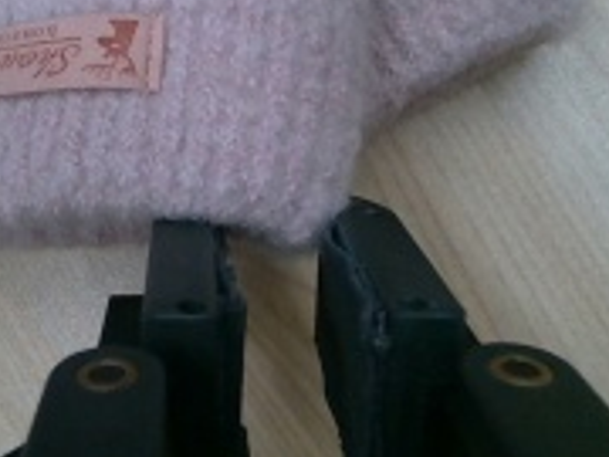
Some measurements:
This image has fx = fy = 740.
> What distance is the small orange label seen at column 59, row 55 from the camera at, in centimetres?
about 9.5 cm
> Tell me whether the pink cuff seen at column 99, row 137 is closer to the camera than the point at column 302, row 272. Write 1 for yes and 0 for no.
1
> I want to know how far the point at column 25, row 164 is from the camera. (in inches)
about 3.7 in
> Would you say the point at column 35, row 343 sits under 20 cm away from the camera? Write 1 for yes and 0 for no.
1
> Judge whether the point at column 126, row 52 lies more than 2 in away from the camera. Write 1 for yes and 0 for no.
1
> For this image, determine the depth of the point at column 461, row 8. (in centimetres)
about 11.2 cm
